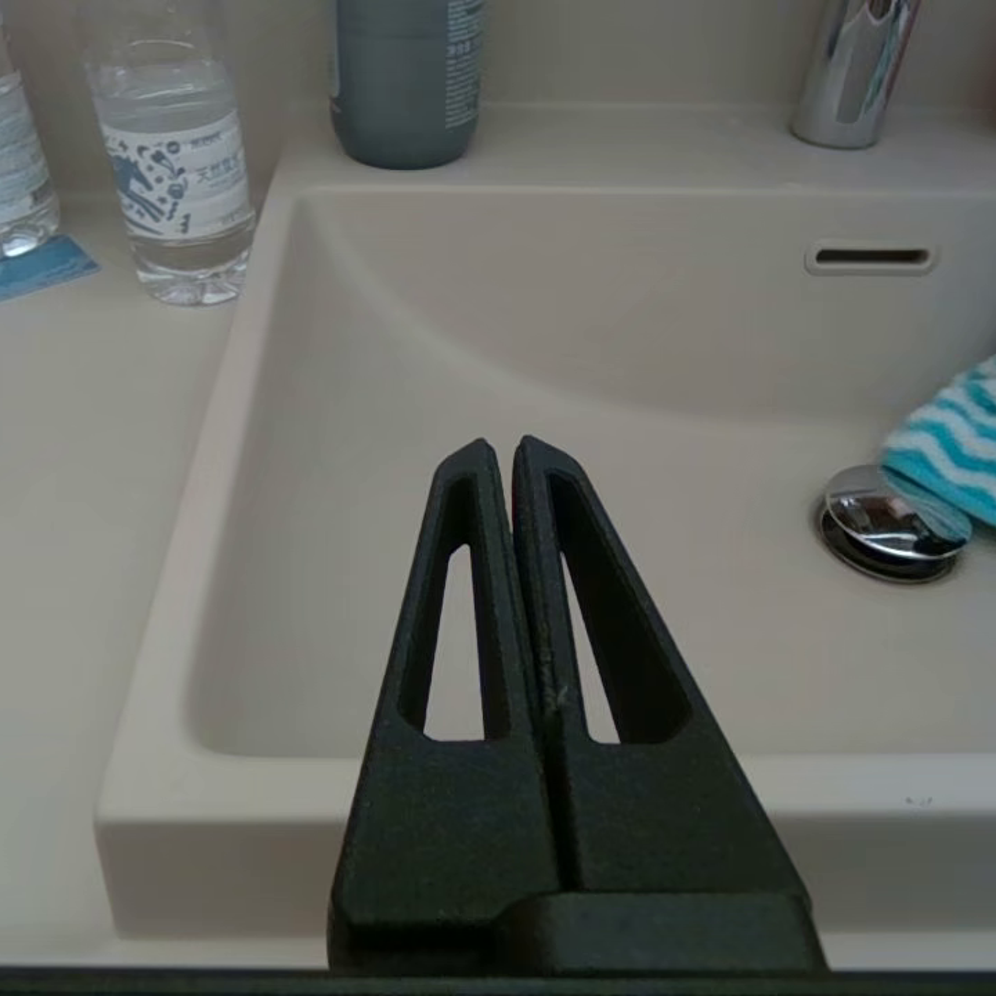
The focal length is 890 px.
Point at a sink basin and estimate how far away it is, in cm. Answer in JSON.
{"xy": [684, 316], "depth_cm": 46.5}
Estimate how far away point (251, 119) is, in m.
0.517
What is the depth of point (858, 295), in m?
0.460
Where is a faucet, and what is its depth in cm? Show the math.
Pixel: (856, 119)
Edges: (812, 56), (894, 80)
Size in pixels = √((894 - 812)² + (80 - 56)²) = 85 px
Real size ≈ 4.4 cm
Distance = focal length · real size / size in pixels = 890 · 4.4 / 85 = 46.1 cm
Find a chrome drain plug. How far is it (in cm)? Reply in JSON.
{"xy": [894, 530], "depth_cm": 41.4}
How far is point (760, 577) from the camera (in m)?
0.409
